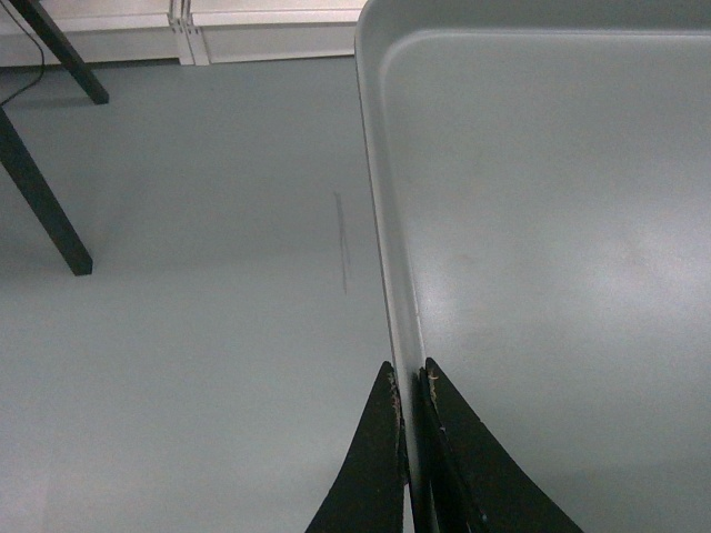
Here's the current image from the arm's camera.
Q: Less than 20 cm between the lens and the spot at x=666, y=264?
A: yes
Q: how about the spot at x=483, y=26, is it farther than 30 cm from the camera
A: no
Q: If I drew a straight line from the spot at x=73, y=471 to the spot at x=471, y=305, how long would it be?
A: ~96.2 cm
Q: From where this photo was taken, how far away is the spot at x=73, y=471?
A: ~81.3 cm
